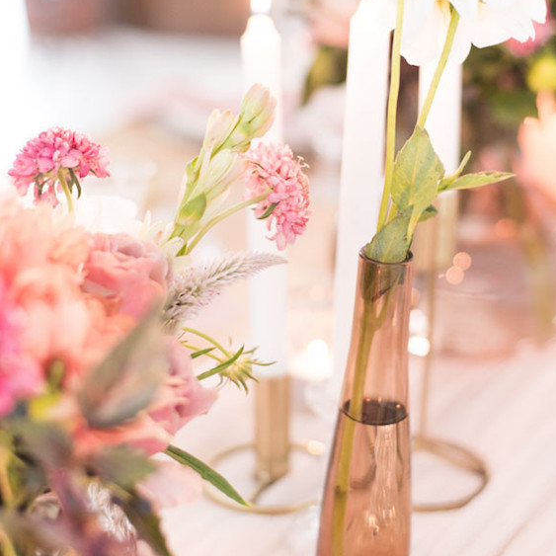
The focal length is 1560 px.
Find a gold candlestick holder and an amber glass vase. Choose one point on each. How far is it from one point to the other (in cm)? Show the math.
Gold candlestick holder: at (430, 268), depth ≈ 97.5 cm
Amber glass vase: at (367, 483), depth ≈ 75.9 cm
Difference in the image plane ≈ 10.9 cm
Depth difference = 97.5 − 75.9 = 21.6 cm
Total distance = √(difference in the image plane² + depth difference²) = √(10.9² + 21.6²) = 24.2 cm
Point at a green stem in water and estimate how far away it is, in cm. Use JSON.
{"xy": [347, 474], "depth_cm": 76.3}
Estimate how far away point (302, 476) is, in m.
0.952
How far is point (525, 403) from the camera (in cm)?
104.9
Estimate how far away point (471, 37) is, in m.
0.723
